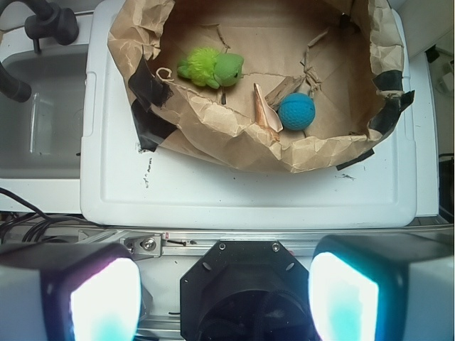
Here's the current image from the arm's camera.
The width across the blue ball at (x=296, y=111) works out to 1.6 inches.
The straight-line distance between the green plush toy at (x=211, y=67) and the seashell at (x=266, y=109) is 3.1 inches.
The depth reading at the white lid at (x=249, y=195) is 11.1 inches.
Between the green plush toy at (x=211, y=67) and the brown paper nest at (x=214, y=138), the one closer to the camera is the brown paper nest.
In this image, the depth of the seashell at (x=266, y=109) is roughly 10.6 inches.
